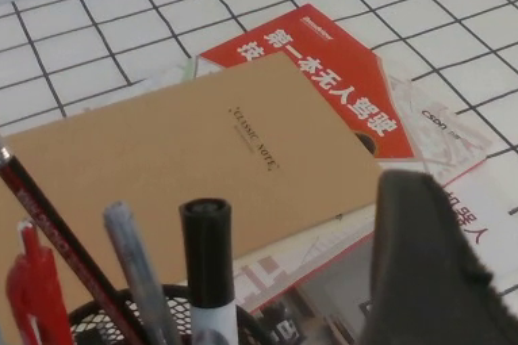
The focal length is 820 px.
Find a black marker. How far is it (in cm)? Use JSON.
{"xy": [213, 325], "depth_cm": 24.9}
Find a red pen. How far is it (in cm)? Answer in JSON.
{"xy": [33, 280], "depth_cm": 24.0}
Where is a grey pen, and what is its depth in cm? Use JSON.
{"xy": [165, 338], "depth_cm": 25.9}
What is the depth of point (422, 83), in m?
0.513
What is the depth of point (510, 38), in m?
0.556
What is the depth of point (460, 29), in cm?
56.5
